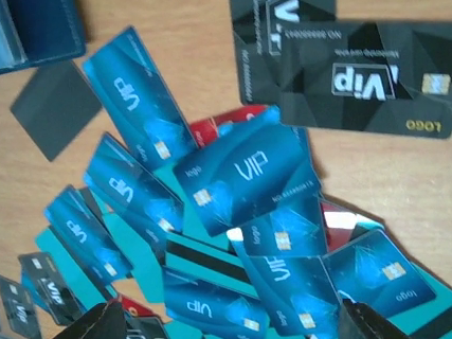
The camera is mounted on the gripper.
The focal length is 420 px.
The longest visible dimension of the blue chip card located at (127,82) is 0.085 meters.
